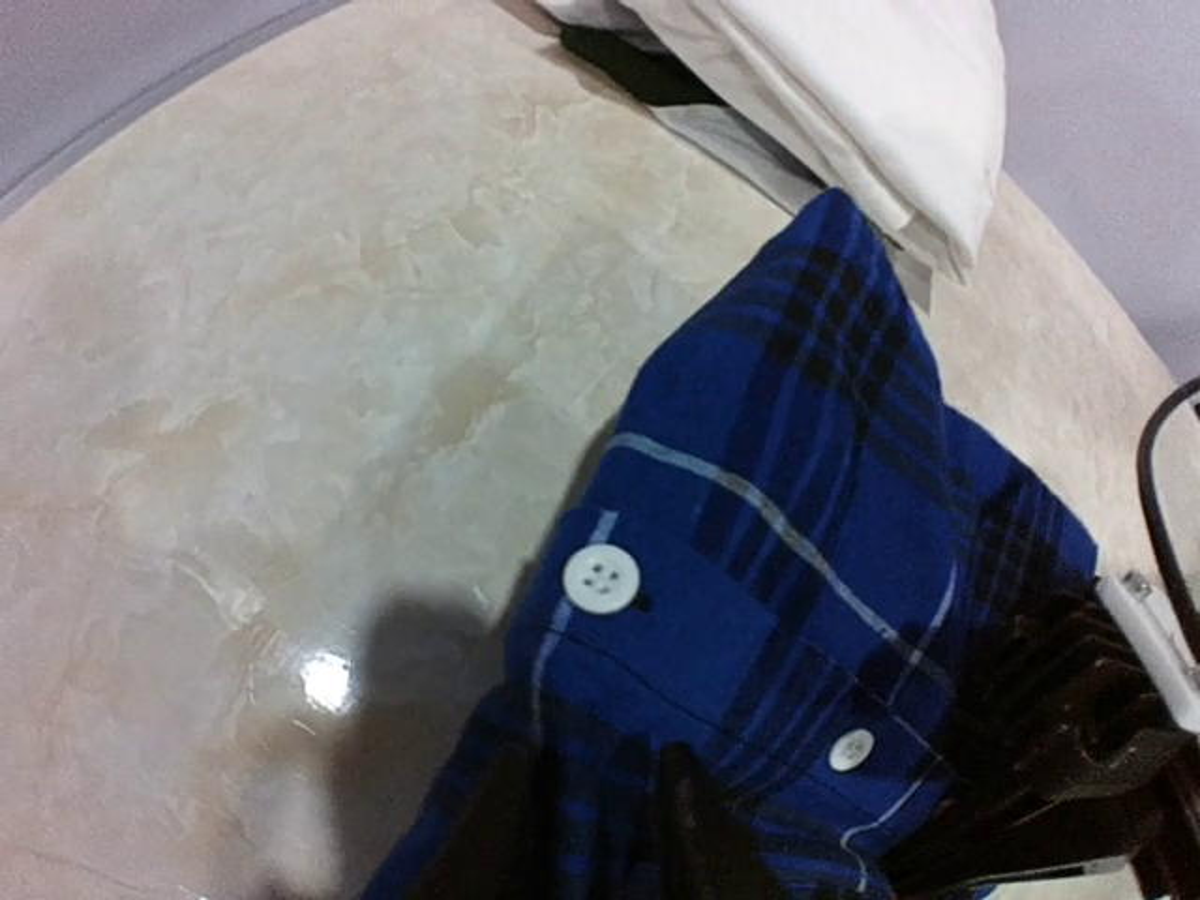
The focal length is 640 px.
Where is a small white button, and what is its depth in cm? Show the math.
Pixel: (602, 580)
Edge pixels: (563, 579), (638, 579)
Size in pixels = 638 − 563 = 75 px
True size ≈ 1.2 cm
Distance = focal length × true size / size in pixels = 640 × 1.2 / 75 = 10.2 cm
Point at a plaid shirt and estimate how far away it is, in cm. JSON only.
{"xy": [831, 535], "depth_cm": 12.0}
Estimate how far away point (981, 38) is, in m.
0.273
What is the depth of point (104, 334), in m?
0.159
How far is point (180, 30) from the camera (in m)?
0.196
